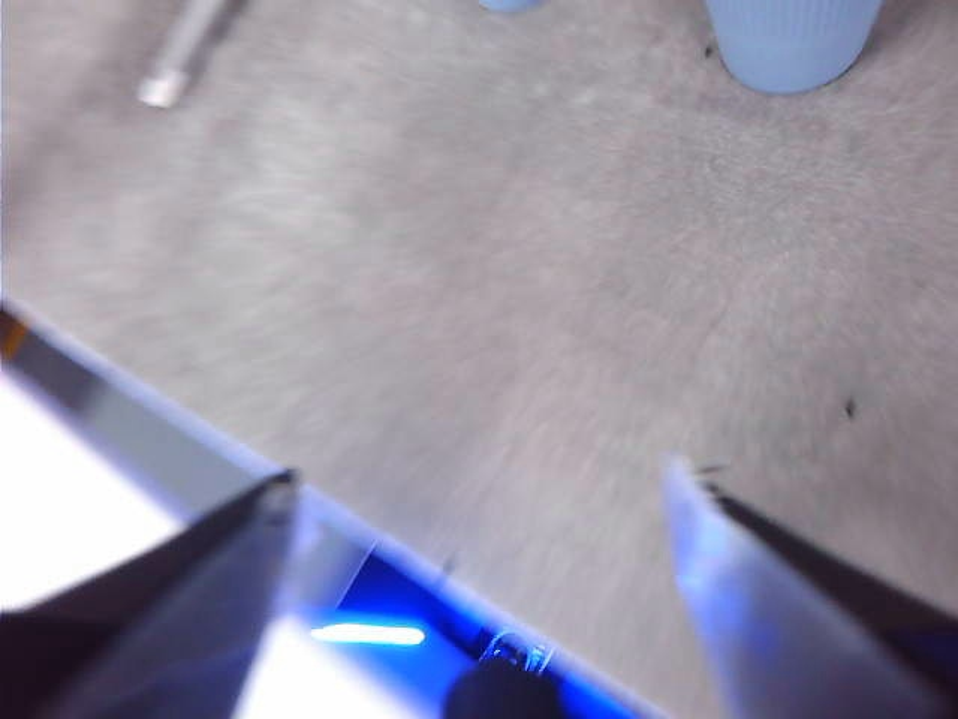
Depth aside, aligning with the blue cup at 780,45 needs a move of 106 mm to the right and 89 mm up.
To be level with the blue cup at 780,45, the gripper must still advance 156 mm.
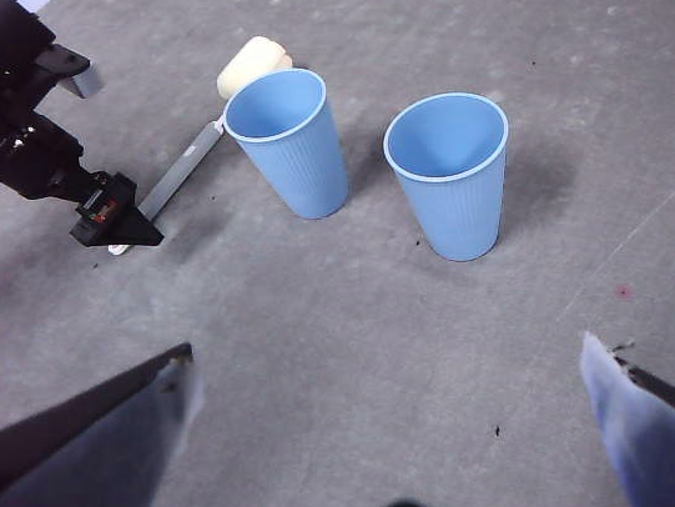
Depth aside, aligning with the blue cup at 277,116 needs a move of 97 mm to the left and 9 mm up.
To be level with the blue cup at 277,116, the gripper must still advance 355 mm.
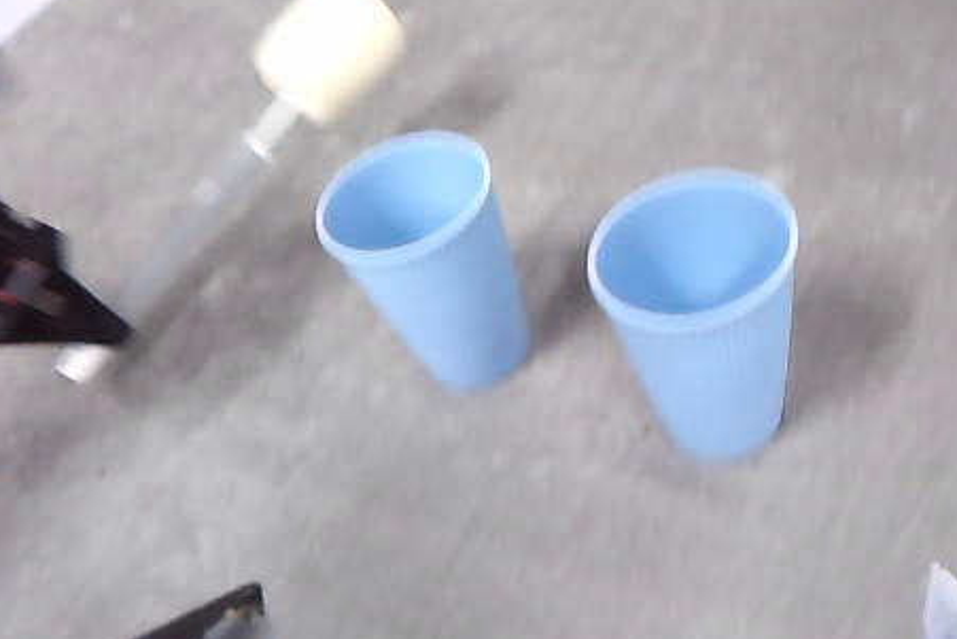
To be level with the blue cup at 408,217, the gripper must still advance 356 mm.
